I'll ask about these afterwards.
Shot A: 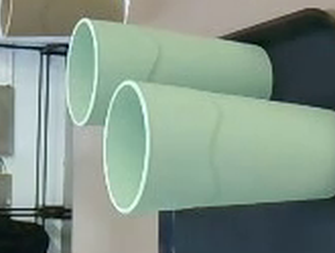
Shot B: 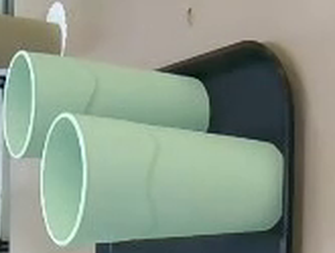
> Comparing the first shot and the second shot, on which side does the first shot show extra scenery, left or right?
left
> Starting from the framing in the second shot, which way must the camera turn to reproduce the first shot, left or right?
left
